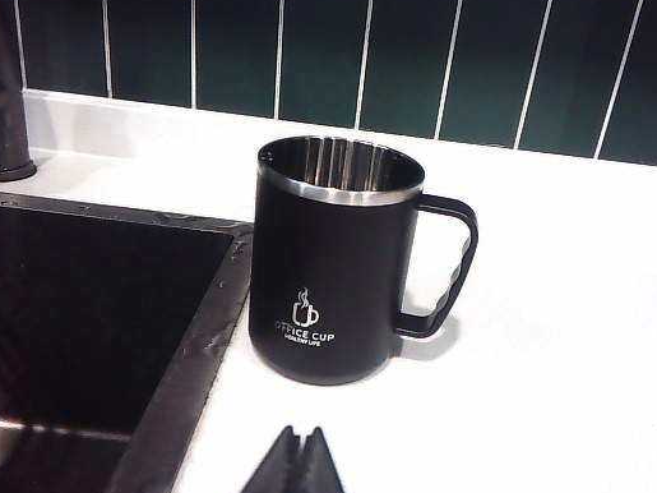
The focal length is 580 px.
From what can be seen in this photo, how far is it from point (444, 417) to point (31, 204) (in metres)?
0.333

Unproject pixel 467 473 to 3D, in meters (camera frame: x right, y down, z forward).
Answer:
(0.062, 0.101, 0.262)

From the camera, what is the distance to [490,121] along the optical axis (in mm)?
535

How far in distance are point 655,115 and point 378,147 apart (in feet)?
1.145

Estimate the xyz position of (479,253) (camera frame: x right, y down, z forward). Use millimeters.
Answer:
(122, 6, 463)

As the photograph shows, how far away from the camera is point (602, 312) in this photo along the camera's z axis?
1.304 ft

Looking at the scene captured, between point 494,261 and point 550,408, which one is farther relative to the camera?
point 494,261

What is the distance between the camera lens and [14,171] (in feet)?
1.646

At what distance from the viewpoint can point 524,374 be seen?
0.328 m

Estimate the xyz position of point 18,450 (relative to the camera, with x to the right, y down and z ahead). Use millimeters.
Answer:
(-254, 166, 500)

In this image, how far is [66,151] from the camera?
56.9 cm

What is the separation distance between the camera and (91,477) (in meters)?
0.481

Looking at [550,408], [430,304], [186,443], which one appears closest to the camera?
[186,443]

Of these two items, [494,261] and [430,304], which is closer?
[430,304]

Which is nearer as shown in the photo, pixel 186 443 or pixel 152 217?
pixel 186 443

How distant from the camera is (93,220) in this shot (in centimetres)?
43.4

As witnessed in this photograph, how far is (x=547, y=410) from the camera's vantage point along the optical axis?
0.992 ft

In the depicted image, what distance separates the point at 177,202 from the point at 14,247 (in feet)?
0.398

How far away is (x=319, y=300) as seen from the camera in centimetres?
27.7

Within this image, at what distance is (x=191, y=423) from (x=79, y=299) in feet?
0.768

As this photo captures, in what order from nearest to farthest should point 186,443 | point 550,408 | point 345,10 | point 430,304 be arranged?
point 186,443, point 550,408, point 430,304, point 345,10

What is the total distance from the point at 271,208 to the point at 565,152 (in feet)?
1.241

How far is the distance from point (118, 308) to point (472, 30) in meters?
0.376
